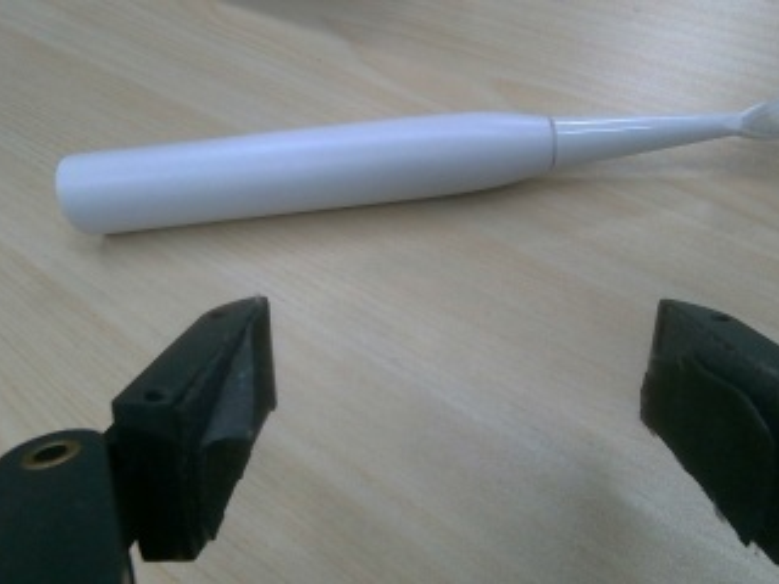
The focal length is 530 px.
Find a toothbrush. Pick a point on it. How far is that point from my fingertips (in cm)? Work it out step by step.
Where the fingertips would meet: pixel (452, 322), depth ≈ 11.2 cm
Toothbrush: pixel (359, 164), depth ≈ 16.0 cm
Ahead = object depth − fingertip depth = 16.0 − 11.2 = 4.8 cm
Right of the fingertips ≈ -2.4 cm
Down from the fingertips ≈ -4.5 cm
Distance = √(ahead² + right² + down²) = √(4.8² + (-2.4)² + (-4.5)²) = 7.0 cm
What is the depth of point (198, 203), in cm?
16.5
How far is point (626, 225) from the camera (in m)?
0.160
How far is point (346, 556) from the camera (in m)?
0.120
